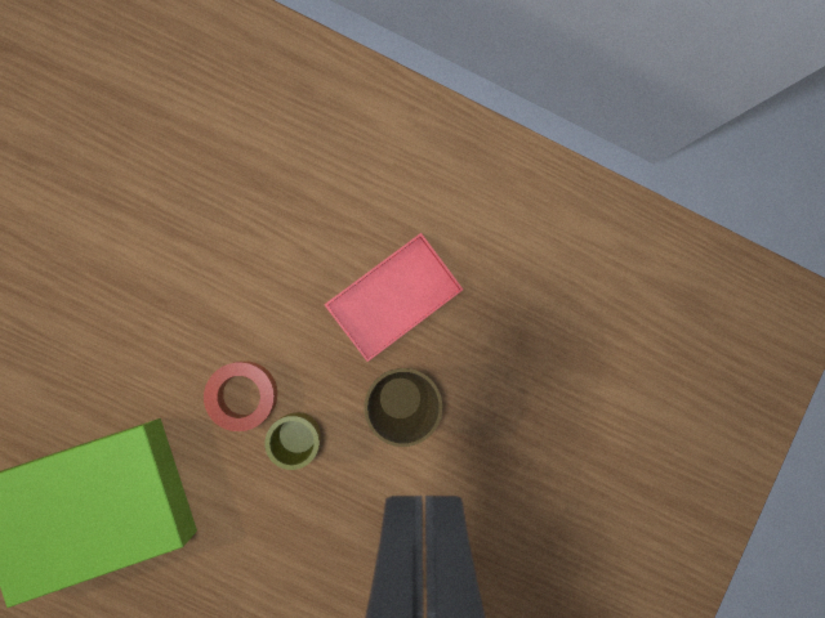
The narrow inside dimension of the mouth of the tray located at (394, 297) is 5.2 cm.
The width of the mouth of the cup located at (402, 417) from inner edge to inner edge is 5.0 cm.
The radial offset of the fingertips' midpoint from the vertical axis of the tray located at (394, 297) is 6.5 cm.
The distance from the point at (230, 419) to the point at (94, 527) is 11.7 cm.
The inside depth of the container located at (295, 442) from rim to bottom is 3.4 cm.
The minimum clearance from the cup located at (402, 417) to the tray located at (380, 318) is 1.8 cm.
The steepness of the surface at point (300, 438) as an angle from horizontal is 0 deg.
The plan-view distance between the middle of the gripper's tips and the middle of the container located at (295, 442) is 8.4 cm.
